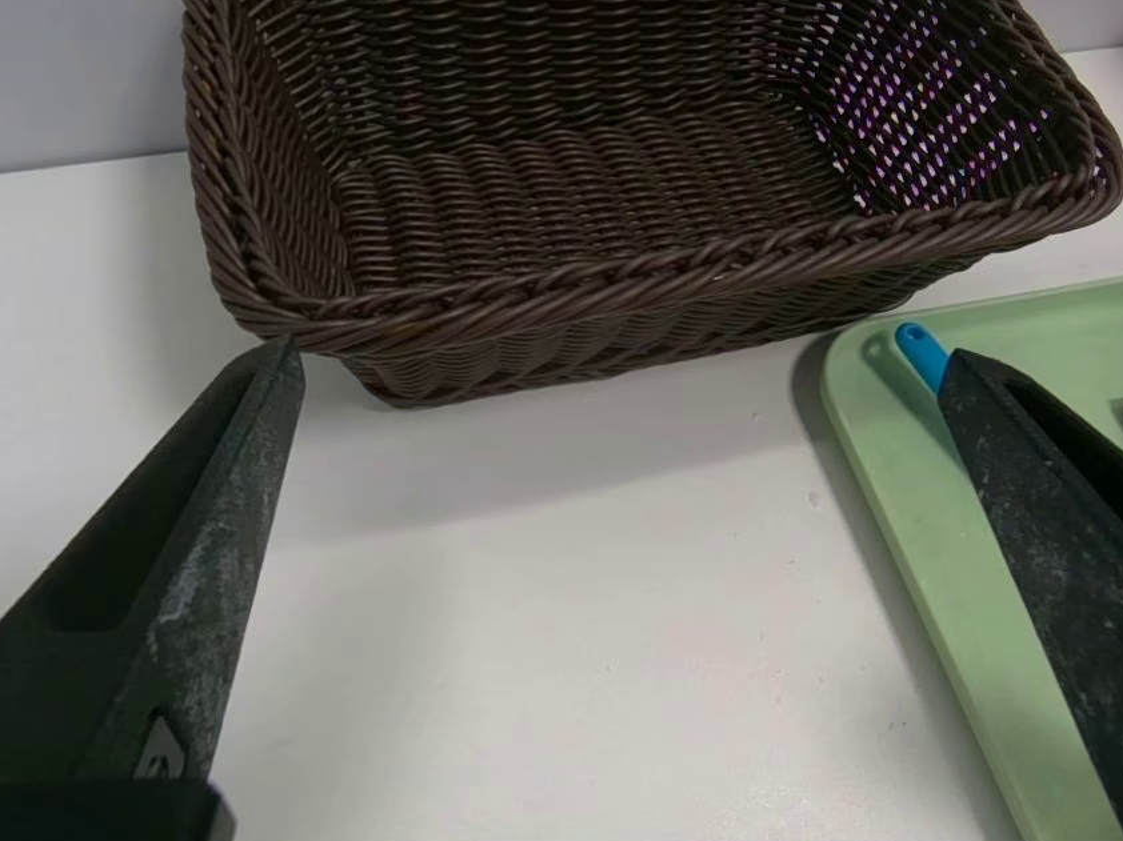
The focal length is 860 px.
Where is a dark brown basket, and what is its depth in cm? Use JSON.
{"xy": [604, 143], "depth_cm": 40.5}
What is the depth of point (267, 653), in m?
0.282
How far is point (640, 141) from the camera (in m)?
0.408
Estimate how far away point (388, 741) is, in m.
0.268
